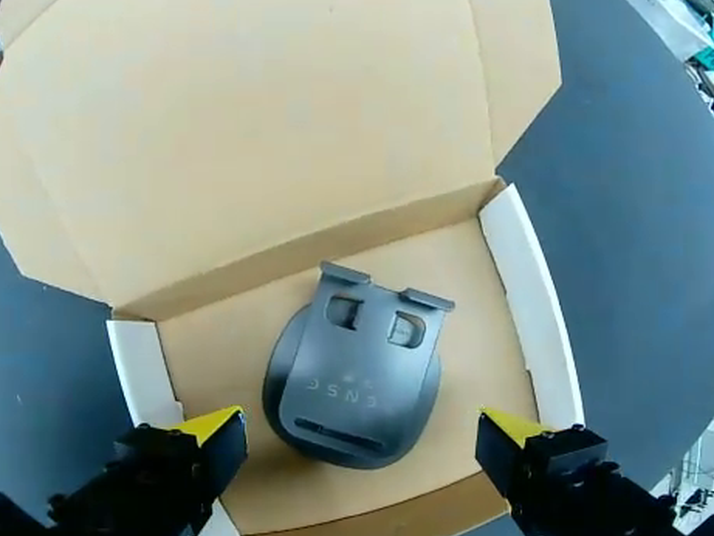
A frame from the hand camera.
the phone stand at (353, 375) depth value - 13.1 centimetres
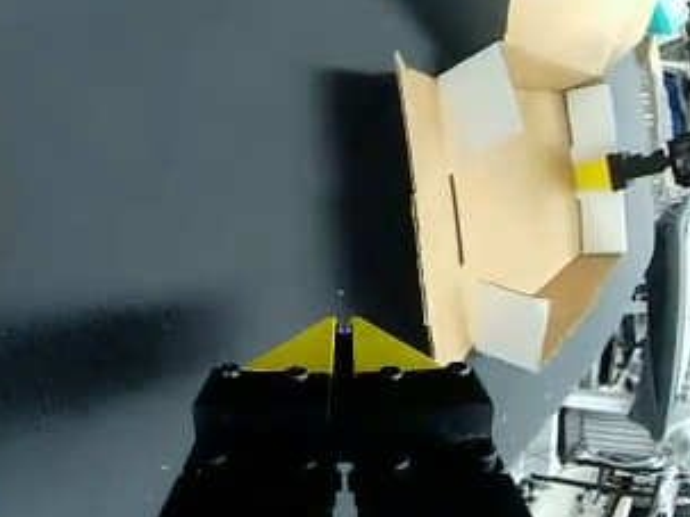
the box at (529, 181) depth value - 28.6 centimetres
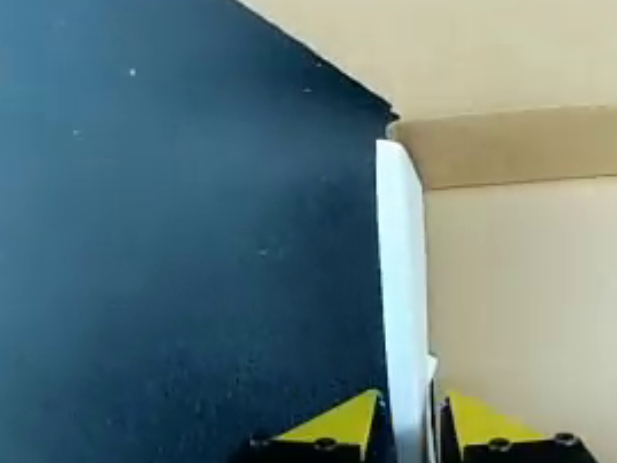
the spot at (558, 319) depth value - 10.5 centimetres
